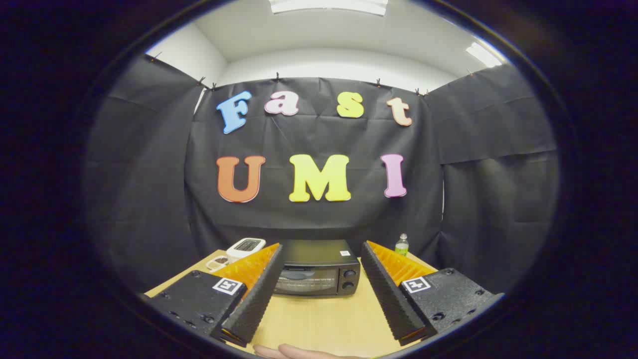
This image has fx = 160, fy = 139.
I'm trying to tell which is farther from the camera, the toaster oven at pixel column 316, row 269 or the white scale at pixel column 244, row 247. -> the white scale
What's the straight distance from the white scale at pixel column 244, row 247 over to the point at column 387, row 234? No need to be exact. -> approx. 81 centimeters
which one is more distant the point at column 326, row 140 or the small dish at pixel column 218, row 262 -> the point at column 326, row 140
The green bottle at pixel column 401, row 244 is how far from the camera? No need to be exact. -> approx. 58 centimeters
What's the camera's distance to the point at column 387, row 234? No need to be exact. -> approx. 90 centimeters
